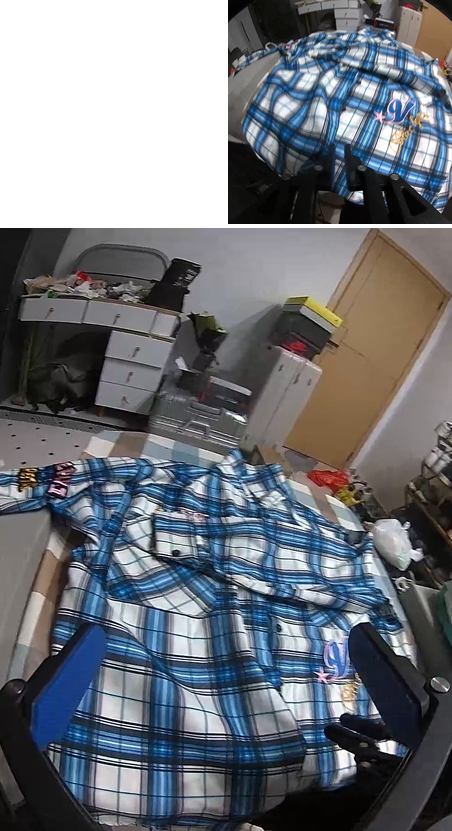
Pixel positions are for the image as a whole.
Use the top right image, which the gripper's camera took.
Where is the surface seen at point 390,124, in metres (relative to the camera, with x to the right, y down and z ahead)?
(0.089, 0.021, 0.173)

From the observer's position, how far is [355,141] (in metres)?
0.164

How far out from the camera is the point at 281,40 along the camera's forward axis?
1511mm

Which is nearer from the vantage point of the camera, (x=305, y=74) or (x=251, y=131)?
(x=251, y=131)

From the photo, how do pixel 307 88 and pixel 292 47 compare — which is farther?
pixel 292 47

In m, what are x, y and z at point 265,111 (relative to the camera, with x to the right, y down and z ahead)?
(-0.164, -0.005, 0.191)

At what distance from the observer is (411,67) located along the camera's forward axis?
0.758 feet

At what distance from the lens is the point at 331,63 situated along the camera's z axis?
0.269 metres

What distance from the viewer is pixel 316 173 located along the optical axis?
6.7cm

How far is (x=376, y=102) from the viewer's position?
0.196 meters

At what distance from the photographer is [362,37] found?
12.37 inches

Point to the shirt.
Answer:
(319, 96)

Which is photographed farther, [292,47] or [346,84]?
[292,47]

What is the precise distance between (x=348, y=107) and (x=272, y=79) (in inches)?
8.40

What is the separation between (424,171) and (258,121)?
0.349 m

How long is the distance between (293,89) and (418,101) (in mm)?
283

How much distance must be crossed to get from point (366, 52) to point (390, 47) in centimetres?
8.2

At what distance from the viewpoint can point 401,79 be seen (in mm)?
209
